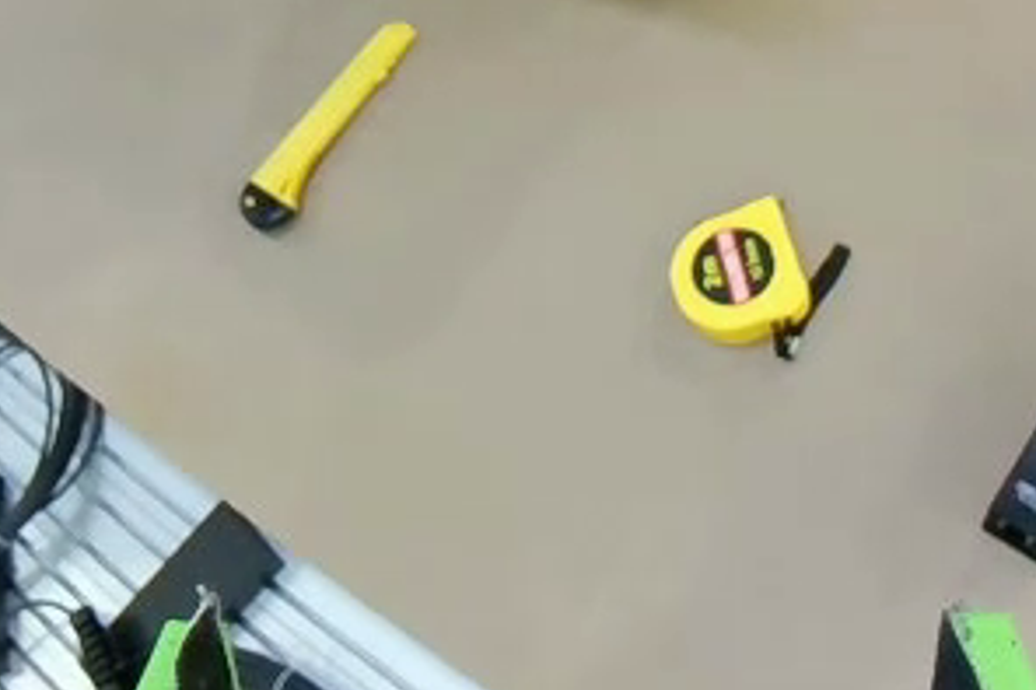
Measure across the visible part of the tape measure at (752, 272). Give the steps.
Physical size ≈ 7.1 cm
Edges: (684, 234), (815, 308)
Apparent size = √((815 − 684)² + (308 − 234)²) = 150 px
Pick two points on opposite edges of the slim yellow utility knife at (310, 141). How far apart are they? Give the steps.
Physical size ≈ 14.2 cm
Edges: (253, 227), (388, 26)
Apparent size = √((388 − 253)² + (227 − 26)²) = 242 px
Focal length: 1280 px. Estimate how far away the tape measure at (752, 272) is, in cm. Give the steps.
Depth = focal length × physical size ÷ apparent size = 1280 × 7.1 ÷ 150 = 60.6 cm
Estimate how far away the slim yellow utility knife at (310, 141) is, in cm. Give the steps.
Depth = focal length × physical size ÷ apparent size = 1280 × 14.2 ÷ 242 = 75.1 cm
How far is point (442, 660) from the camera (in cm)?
59.3
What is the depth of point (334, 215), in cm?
74.2
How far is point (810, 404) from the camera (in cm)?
56.4
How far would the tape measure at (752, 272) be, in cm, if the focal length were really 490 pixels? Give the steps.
Depth = focal length × physical size ÷ apparent size = 490 × 7.1 ÷ 150 = 23.2 cm
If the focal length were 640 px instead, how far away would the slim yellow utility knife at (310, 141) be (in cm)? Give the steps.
Depth = focal length × physical size ÷ apparent size = 640 × 14.2 ÷ 242 = 37.6 cm
